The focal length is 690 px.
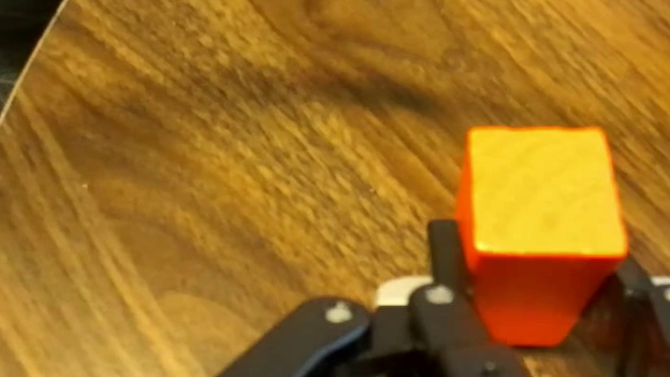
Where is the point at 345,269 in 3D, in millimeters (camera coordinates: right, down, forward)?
(3, 23, 191)

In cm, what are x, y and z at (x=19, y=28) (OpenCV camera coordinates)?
(-67.3, -34.3, 154.0)

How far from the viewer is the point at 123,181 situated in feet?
0.650

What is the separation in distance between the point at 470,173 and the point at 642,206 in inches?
3.90

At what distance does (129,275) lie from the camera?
0.185 m

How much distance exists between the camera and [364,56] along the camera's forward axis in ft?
0.755

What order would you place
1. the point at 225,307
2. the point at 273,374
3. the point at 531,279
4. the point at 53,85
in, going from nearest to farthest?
the point at 273,374 < the point at 531,279 < the point at 225,307 < the point at 53,85

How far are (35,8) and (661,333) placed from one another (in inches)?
65.87

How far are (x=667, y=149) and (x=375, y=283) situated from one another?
0.114 meters

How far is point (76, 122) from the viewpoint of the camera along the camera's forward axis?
0.676 ft

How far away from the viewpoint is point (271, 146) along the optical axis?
0.209 meters

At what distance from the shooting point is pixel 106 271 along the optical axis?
0.604ft

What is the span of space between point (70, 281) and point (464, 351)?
0.119 m

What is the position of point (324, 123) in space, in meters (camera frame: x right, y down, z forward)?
(-0.003, -0.020, 0.214)

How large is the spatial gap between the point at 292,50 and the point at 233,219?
0.065 m

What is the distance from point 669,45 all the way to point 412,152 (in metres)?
0.115

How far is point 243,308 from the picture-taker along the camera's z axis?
0.183 m

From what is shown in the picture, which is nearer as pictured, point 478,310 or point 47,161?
point 478,310

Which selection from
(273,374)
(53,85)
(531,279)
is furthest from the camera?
(53,85)

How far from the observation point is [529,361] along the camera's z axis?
0.599 feet

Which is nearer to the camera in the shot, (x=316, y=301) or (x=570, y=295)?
(x=316, y=301)

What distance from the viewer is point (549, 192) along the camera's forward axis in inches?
5.38
